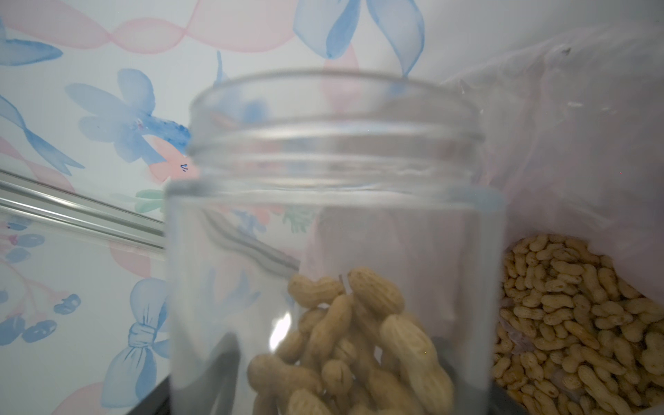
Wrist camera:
Let me know the depth of pixel (116, 389). Answer in cm. Digits only. 27.0
Does pixel (165, 310) lie beyond 70 centimetres of the camera? True or false? false
Given pixel (284, 371) and pixel (69, 310), return the one closer to the camera. pixel (284, 371)
Tell me if pixel (272, 387) is farther away than pixel (80, 400). True or false? false
what depth is pixel (65, 113) at
Answer in cm. Digits only. 23.9
